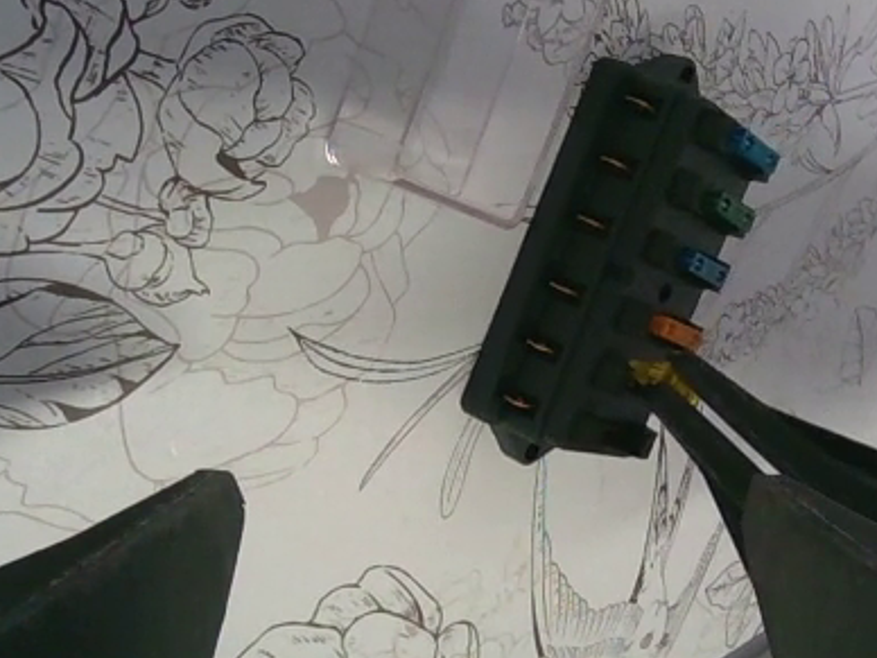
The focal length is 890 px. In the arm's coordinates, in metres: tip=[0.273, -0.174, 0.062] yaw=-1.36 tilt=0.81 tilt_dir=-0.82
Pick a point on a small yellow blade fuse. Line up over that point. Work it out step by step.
Small yellow blade fuse: pixel (647, 374)
Where the gripper would land: (287, 371)
Gap right in the image: about 0.078 m
Gap up in the image: about -0.015 m
Image right, in the arm's axes = (cos(yaw), sin(yaw)) = (cos(-1.36), sin(-1.36)) = (0.209, -0.978)
Image up, in the arm's axes = (-sin(yaw), cos(yaw)) = (0.978, 0.209)
Move = gap right * image right + gap up * image up = 0.078 * (0.209, -0.978) + (-0.015) * (0.978, 0.209) = (0.002, -0.079) m
Goal = tip + move = (0.273, -0.174) + (0.002, -0.079) = (0.275, -0.253) m
Length of the move = sqrt(0.002^2 + (-0.079)^2) = 0.079 m
Lined up before the move (within 0.02 m)? 0.079 >= 0.02, so no
